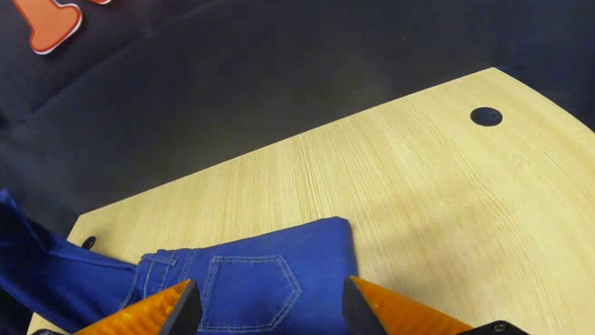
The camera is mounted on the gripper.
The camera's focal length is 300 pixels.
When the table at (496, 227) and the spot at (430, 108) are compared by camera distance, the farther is the spot at (430, 108).
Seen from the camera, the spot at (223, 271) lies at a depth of thirty-two centimetres.
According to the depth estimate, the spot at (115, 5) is twenty-nine centimetres from the camera.
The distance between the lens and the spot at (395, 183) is thirty-eight centimetres.
